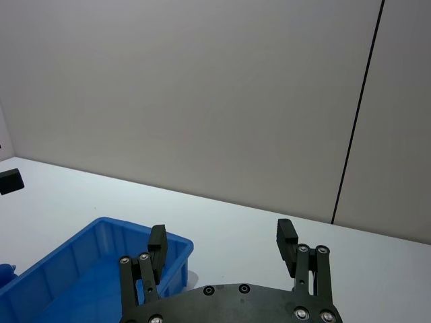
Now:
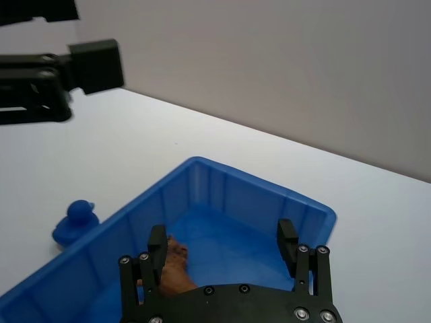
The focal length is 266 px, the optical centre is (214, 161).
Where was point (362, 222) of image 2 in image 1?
[231, 249]
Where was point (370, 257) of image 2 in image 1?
[231, 273]
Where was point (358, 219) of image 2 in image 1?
[229, 247]
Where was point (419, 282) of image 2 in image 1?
[260, 283]
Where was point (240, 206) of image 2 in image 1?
[137, 250]
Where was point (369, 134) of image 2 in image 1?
[240, 185]
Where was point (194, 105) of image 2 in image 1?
[113, 174]
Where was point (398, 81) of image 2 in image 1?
[246, 148]
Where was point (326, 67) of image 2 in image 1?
[202, 141]
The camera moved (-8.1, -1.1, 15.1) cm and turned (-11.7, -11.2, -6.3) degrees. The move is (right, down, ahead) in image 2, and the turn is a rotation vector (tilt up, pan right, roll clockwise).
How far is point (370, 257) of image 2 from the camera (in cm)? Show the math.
Match in image 1: (231, 273)
Lens distortion: small
Without the rotation = (231, 273) rotated by (11.7, 11.2, 6.3) degrees = (273, 219)
Disparity in x = 273 - 370 = -97 px
Pixels from centre = 273 - 214 = 59 px
Depth = (focal length · move right - pixels from centre · move ahead) / disparity = (266 · (-8.1) - 59 · 15.1) / (-97) = (-2154.6 - 890.9) / (-97) = -3045.5 / (-97) = 31.4 cm
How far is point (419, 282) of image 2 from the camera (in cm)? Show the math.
Match in image 1: (260, 283)
Lens distortion: small
Without the rotation = (260, 283) rotated by (11.7, 11.2, 6.3) degrees = (300, 233)
Disparity in x = 300 - 419 = -119 px
Pixels from centre = 300 - 214 = 86 px
Depth = (focal length · move right - pixels from centre · move ahead) / disparity = (266 · (-8.1) - 86 · 15.1) / (-119) = (-2154.6 - 1298.6) / (-119) = -3453.2 / (-119) = 29.0 cm
